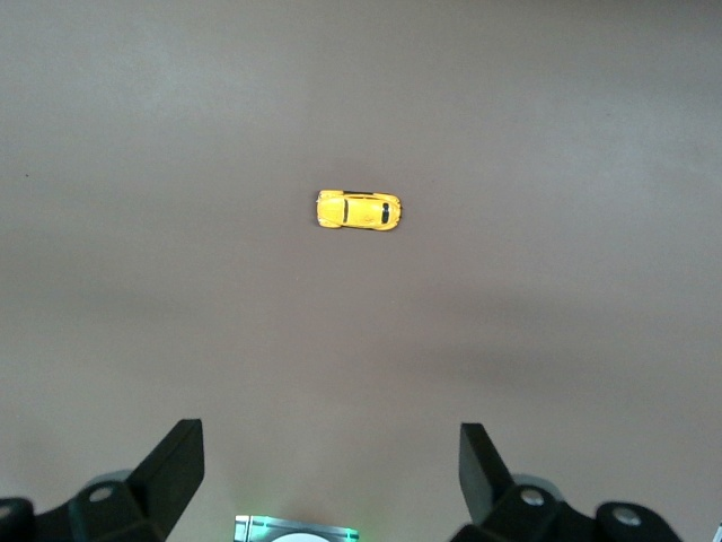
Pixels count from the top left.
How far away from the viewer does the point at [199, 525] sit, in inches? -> 26.8 inches
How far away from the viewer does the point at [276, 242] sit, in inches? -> 22.9 inches
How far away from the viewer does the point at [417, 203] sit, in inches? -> 22.6 inches
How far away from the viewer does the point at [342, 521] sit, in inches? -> 26.8 inches
